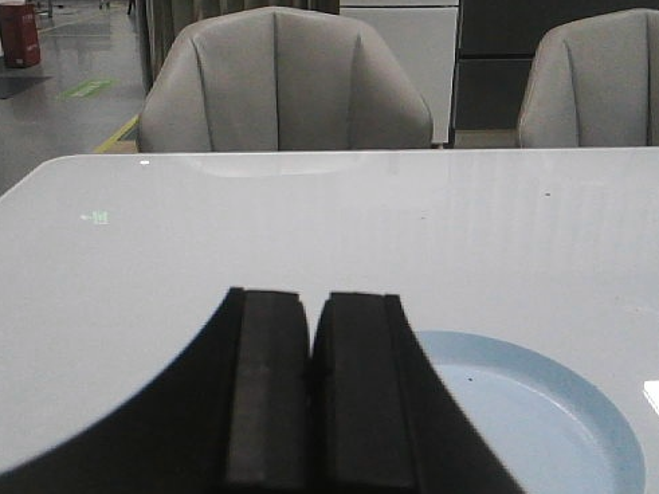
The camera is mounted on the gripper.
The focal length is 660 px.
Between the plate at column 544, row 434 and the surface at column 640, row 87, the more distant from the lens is the surface at column 640, row 87.
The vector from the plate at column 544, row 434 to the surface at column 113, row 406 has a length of 10.2 inches.
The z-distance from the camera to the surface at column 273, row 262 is 23.5 inches.
